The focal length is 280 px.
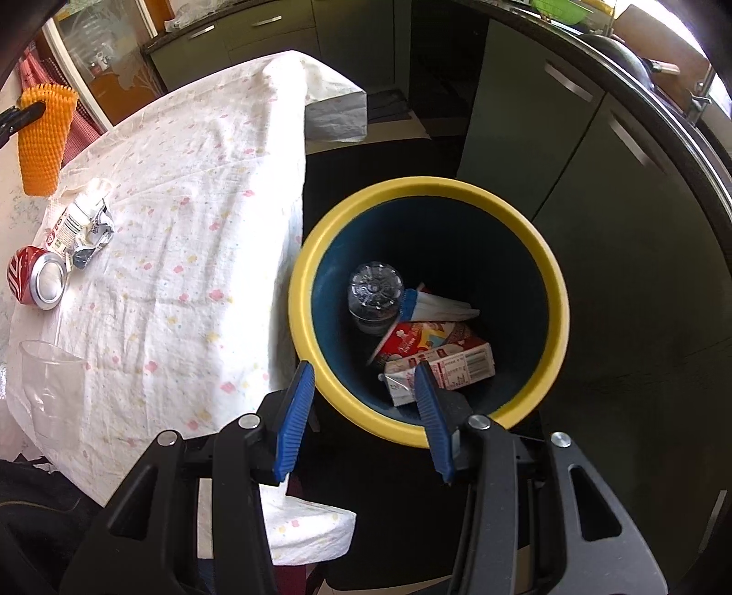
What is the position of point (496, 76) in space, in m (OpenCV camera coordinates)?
(0.334, -0.561, 0.478)

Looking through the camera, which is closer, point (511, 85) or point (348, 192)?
point (511, 85)

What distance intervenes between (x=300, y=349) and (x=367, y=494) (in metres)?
0.730

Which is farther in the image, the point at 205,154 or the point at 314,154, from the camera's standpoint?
the point at 314,154

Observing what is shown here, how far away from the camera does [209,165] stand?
218 millimetres

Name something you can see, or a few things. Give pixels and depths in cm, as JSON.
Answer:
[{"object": "yellow-rimmed blue bin", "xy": [429, 192], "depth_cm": 24.8}, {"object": "white flowered tablecloth", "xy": [182, 219], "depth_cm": 19.6}]

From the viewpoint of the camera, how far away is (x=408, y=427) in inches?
6.85

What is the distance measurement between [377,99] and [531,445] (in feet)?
5.691

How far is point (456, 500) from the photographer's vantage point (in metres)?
0.650

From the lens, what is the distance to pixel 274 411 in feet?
0.279

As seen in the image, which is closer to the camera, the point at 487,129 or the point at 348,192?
the point at 487,129

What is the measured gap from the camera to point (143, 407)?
142 mm

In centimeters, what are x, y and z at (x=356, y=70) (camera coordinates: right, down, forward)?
(-3.5, -126.6, 117.5)

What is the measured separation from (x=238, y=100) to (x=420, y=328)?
36.4 cm

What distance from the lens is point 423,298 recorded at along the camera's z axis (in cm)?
31.1

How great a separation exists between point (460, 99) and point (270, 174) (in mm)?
842

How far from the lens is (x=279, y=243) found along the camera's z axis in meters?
0.217

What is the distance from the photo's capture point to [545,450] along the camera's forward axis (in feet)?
0.203
